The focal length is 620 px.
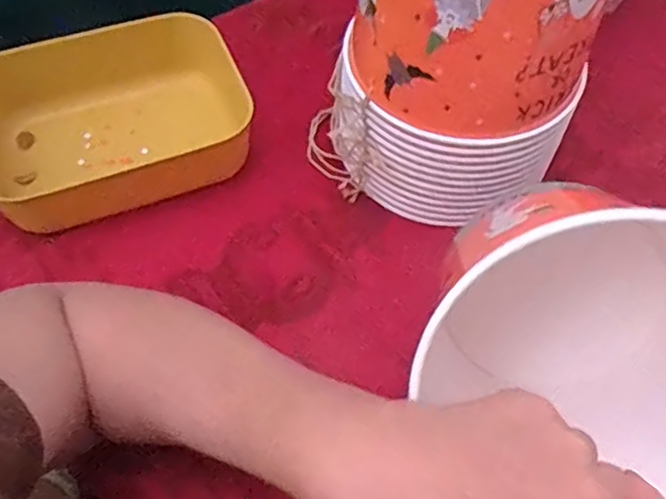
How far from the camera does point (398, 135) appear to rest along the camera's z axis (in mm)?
403

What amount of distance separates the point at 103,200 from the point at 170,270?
0.07 meters

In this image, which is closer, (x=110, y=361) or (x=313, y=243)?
(x=110, y=361)

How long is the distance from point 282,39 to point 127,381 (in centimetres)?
37.4

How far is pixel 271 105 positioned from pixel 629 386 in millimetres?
335

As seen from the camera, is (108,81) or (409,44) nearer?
(409,44)

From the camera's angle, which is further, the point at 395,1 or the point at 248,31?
the point at 248,31

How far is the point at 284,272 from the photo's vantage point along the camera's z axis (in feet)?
1.42

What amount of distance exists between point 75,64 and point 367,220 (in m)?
0.26

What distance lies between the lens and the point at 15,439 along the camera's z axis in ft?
0.80

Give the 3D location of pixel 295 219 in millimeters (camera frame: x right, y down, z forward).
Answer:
(-27, -22, 456)

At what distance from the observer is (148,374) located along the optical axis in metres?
0.28

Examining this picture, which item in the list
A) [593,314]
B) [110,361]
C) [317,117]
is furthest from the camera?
[317,117]

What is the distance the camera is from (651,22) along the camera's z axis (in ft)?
1.92

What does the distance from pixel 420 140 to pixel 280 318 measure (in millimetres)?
148

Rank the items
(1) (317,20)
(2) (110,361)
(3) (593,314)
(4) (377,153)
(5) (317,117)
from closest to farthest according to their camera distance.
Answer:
(2) (110,361)
(3) (593,314)
(4) (377,153)
(5) (317,117)
(1) (317,20)

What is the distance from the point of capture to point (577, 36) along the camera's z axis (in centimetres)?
34.6

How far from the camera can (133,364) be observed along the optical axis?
0.29 meters

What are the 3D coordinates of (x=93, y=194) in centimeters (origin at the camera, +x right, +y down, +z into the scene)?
(-16.1, -3.7, 41.5)

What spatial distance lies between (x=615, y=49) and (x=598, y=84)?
56 mm

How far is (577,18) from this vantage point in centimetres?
33.2

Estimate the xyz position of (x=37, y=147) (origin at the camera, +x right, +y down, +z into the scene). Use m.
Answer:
(-0.235, -0.081, 0.493)

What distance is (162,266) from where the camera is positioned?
17.03 inches
